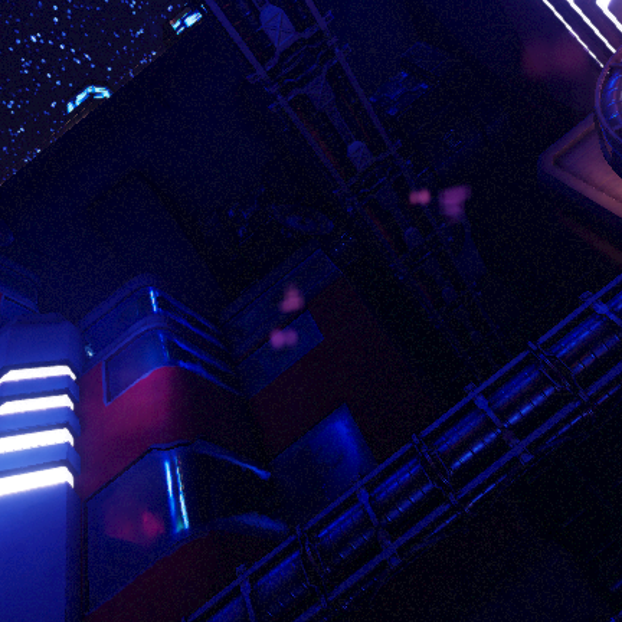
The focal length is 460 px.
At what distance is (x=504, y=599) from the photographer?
797 inches

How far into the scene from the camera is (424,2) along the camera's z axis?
172 feet

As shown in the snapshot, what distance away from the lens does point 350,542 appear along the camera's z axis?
1598 centimetres

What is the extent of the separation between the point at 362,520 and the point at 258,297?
25.9 metres

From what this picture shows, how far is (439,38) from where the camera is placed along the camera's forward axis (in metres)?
55.3

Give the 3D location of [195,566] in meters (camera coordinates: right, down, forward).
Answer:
(-4.65, 10.47, 21.35)

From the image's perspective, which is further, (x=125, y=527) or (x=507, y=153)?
(x=507, y=153)

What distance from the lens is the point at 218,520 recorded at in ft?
77.7

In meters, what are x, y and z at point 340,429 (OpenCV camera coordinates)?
(2.00, 7.11, 29.42)

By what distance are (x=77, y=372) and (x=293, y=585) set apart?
22.7 metres

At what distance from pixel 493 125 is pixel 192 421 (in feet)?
163

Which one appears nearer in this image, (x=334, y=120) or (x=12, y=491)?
(x=334, y=120)

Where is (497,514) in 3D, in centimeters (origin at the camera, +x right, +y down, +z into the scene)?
(900, 956, 2237)

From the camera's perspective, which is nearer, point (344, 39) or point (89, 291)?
point (344, 39)

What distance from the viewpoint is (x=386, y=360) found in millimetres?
29564

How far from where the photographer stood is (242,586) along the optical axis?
669 inches

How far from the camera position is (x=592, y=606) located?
18482mm

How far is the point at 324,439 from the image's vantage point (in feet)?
97.5

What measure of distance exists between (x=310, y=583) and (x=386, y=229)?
41.8ft

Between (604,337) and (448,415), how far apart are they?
18.6ft

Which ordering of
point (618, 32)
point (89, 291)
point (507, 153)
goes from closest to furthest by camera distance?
point (618, 32)
point (507, 153)
point (89, 291)

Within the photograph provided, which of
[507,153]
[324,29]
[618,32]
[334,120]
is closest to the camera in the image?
[324,29]

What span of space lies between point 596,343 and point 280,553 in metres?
12.7
